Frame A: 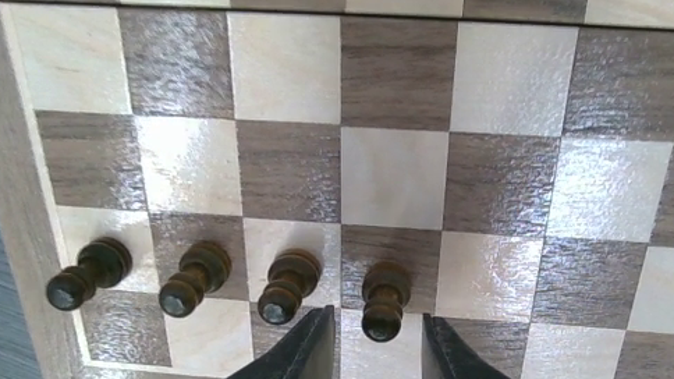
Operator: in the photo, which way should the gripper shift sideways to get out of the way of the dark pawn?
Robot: right
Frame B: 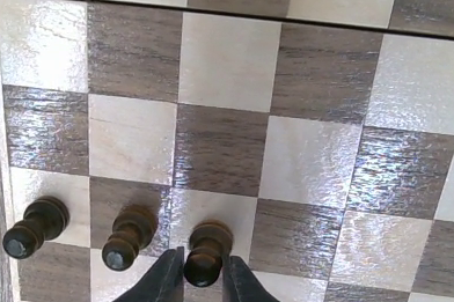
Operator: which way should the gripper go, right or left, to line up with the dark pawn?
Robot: left
